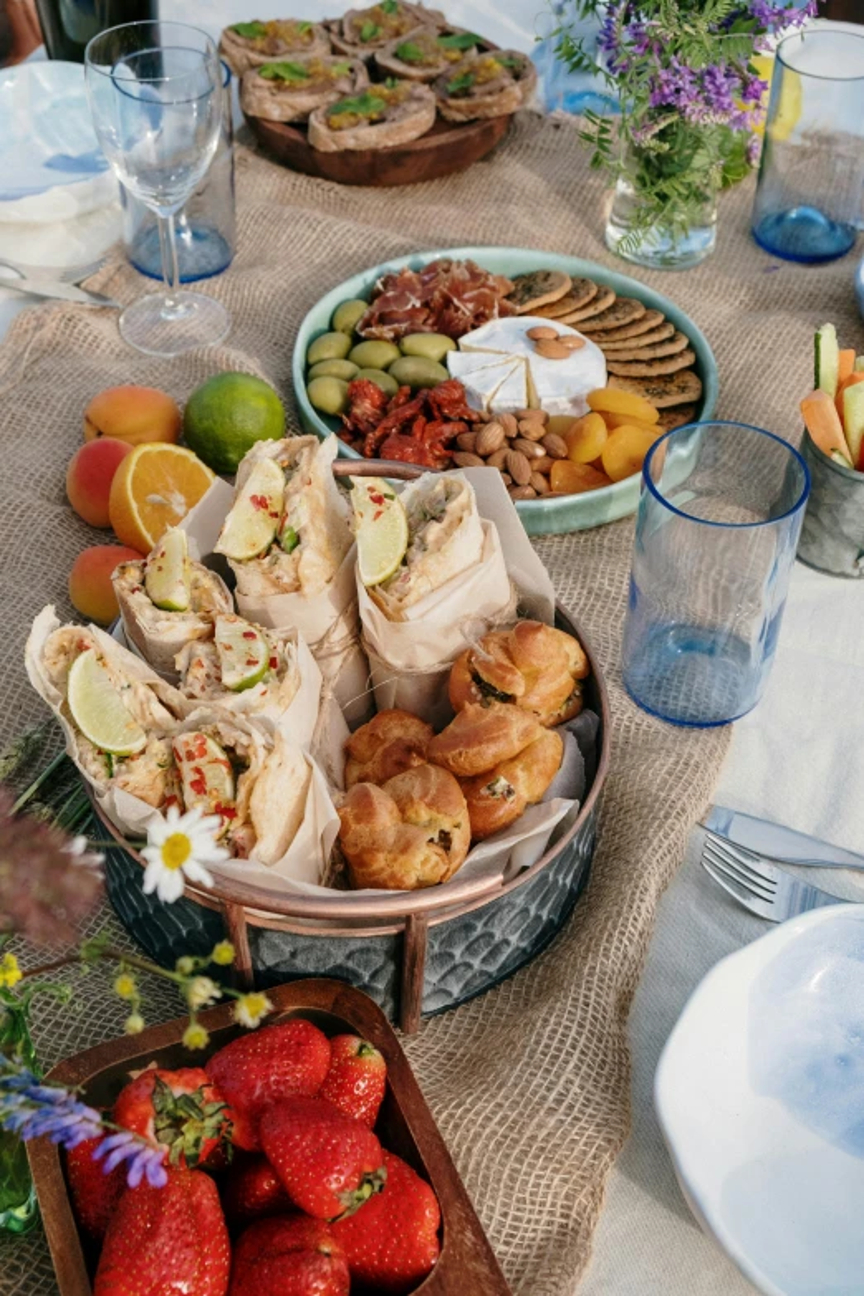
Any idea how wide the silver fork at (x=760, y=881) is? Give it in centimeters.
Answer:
2.2 cm.
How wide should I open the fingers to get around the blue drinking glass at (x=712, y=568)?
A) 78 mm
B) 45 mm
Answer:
A
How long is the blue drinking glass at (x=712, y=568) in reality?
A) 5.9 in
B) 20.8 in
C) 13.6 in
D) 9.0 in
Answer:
A
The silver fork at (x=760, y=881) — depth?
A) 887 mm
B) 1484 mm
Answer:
A
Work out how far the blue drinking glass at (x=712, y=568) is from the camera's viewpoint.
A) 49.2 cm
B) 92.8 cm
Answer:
B
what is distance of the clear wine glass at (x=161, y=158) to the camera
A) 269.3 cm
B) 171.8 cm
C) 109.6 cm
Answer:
C
